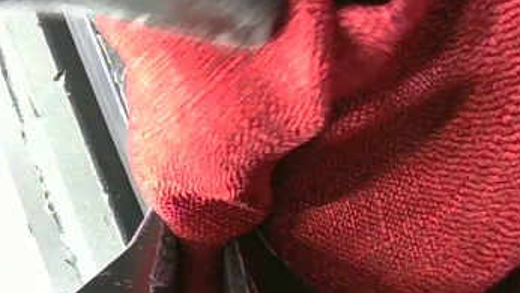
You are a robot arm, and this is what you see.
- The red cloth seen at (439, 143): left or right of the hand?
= right
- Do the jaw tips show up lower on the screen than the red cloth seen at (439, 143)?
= yes
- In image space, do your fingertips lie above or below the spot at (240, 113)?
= below
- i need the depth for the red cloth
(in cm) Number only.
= 8.5
